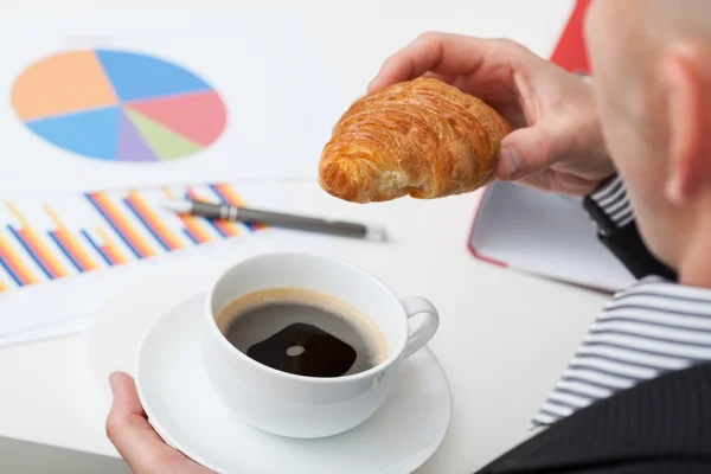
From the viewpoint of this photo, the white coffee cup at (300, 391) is 59 centimeters away.
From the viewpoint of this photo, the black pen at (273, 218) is 74 centimeters away.
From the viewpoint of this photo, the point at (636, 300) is 56 centimeters away.
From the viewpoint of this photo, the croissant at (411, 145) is 64 centimeters away.
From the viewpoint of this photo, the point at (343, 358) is 63 centimeters away.
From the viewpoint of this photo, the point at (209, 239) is 73 centimeters away.
